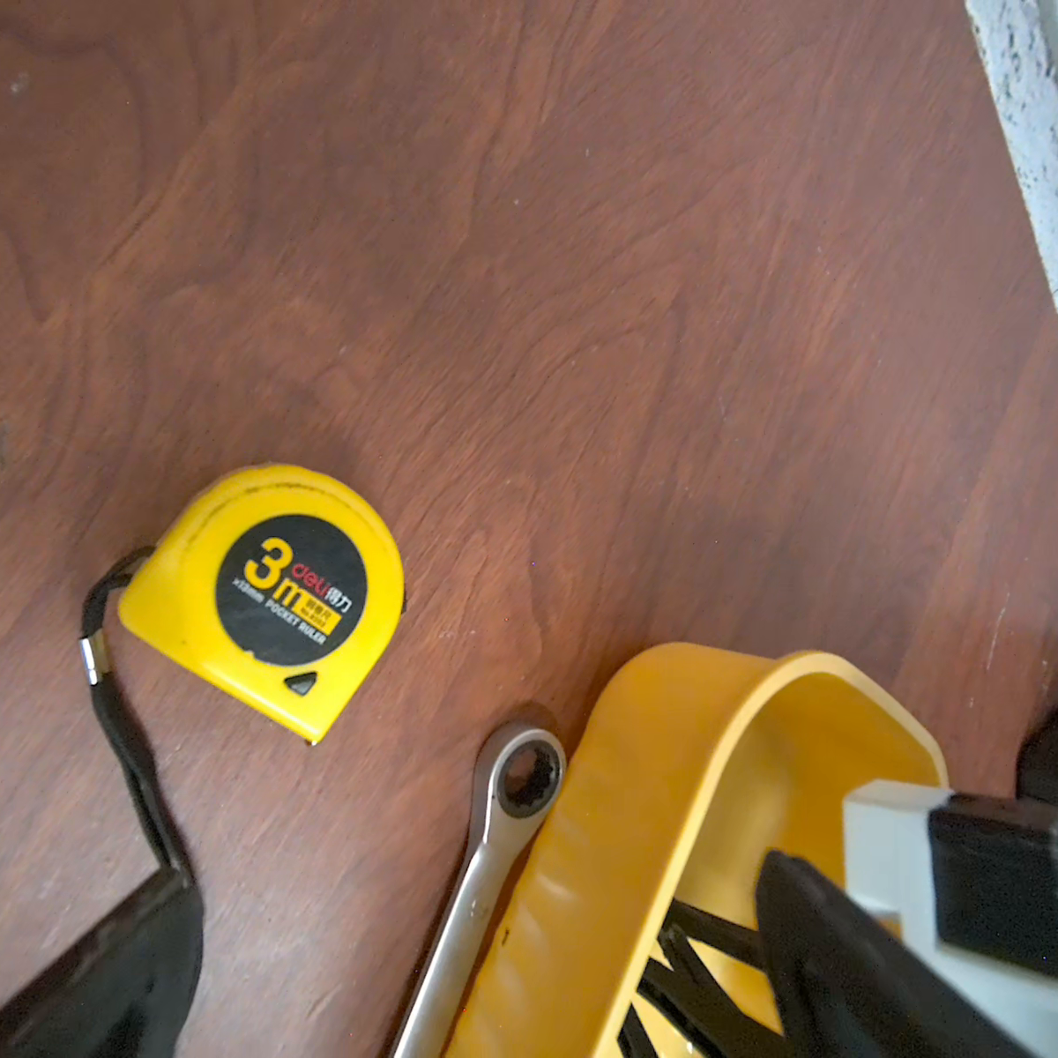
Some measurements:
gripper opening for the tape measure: 5.6 cm.
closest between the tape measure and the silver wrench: The tape measure.
